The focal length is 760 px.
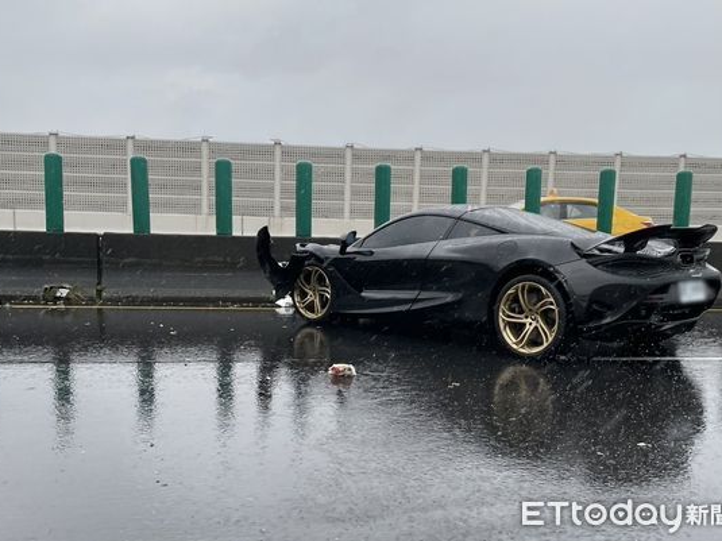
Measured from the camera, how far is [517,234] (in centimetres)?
676

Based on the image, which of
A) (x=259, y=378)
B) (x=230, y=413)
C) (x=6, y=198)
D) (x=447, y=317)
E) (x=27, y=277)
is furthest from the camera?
(x=6, y=198)

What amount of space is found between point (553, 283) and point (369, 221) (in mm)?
11529

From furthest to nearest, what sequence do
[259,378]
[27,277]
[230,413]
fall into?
[27,277], [259,378], [230,413]

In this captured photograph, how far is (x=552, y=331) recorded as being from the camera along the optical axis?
20.6ft

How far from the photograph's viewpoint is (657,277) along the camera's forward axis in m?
6.04

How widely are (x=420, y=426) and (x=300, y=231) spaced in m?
7.19

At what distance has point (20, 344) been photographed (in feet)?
22.7

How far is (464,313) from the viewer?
6.82 m

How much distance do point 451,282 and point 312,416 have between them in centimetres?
260

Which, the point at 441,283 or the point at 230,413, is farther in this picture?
the point at 441,283

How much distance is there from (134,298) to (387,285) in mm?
3896

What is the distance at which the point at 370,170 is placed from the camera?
17843mm

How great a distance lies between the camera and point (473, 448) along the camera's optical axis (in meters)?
4.21

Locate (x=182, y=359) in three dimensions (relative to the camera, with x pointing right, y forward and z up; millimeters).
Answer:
(-1507, 6403, -754)

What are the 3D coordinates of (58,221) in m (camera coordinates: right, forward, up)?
(-4.33, 10.86, 0.70)

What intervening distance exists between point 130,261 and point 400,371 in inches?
239

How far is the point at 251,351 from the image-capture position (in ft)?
22.2

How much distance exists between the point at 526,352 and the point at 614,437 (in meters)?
2.03

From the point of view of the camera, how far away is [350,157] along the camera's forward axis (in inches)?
701

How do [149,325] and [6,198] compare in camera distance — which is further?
[6,198]

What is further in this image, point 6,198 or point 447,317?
point 6,198

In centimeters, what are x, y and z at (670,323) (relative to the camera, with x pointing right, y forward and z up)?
(256, 625, -44)
